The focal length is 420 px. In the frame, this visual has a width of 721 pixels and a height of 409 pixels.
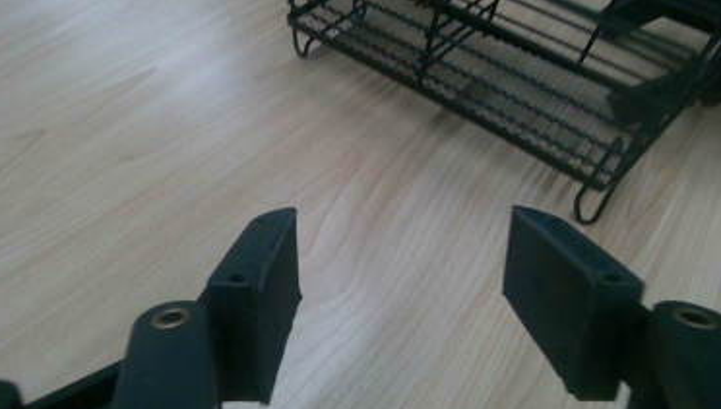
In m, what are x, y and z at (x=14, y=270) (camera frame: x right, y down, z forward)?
(-0.151, 0.029, 0.180)

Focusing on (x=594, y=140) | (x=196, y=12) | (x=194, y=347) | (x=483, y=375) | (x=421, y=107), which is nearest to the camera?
(x=194, y=347)

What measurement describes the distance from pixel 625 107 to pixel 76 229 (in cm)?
29.9

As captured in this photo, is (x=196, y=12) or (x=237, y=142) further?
(x=196, y=12)

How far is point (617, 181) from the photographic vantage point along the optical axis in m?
0.187

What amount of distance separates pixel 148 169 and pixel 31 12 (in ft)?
0.575

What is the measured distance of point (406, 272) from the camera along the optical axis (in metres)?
0.193

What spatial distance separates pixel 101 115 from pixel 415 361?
21.5 centimetres

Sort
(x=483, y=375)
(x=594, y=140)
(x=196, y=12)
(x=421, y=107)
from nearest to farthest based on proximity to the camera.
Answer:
(x=483, y=375), (x=594, y=140), (x=421, y=107), (x=196, y=12)

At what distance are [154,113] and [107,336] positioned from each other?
0.129m

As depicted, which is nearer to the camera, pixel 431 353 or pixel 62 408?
pixel 62 408

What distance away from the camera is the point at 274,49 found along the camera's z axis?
0.924 feet

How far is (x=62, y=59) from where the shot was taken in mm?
262

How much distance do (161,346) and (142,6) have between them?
31.4cm

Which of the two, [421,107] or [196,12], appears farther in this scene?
[196,12]

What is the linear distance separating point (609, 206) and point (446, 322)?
0.384 feet

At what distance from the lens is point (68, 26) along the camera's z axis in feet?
0.925

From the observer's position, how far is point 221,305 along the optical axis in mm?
72

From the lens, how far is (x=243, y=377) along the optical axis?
75mm

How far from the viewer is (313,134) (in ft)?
0.785

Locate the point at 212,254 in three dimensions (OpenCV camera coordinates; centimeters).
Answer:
(-6.8, 2.3, 19.2)

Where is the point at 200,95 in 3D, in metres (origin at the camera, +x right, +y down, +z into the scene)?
(-0.095, -0.065, 0.252)

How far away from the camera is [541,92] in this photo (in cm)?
27.6
